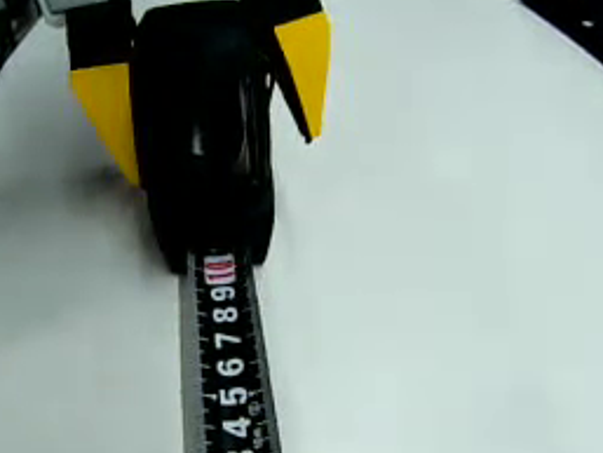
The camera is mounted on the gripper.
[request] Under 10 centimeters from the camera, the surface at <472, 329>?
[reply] no
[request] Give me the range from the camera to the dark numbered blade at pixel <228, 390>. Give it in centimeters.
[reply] about 14 centimeters
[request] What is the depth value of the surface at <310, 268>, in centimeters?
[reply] about 19 centimeters
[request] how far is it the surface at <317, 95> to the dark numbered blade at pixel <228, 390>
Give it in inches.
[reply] about 4 inches
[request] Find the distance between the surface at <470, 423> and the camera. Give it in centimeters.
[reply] about 14 centimeters
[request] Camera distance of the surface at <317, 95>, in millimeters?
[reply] about 182 millimeters
